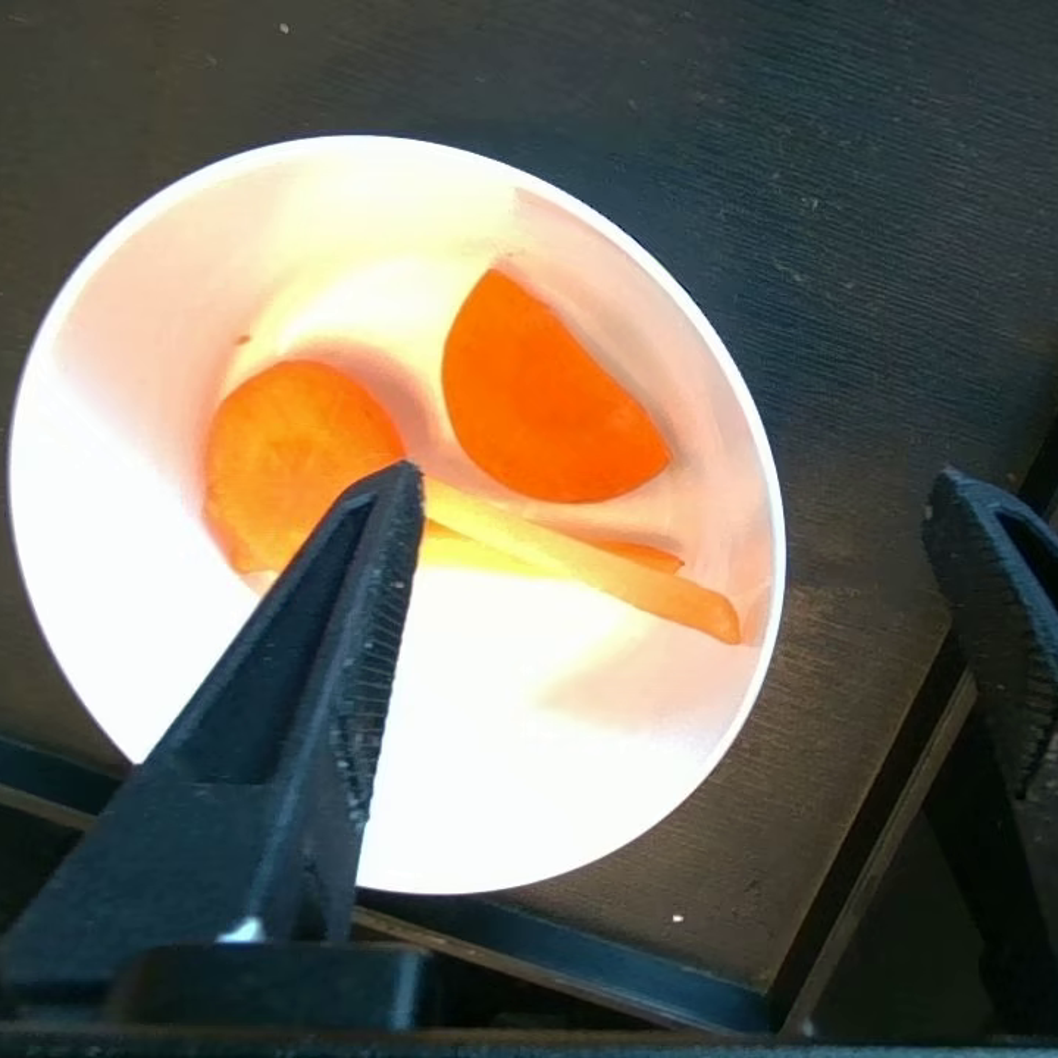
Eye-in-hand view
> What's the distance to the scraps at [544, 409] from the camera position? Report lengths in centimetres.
From the lens, the scraps at [544, 409] is about 17.9 cm away.
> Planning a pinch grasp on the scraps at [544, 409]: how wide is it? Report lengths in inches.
For the scraps at [544, 409], the width is 1.2 in.
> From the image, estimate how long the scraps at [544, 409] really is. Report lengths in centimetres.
Judging from the image, the scraps at [544, 409] is about 4.4 cm long.
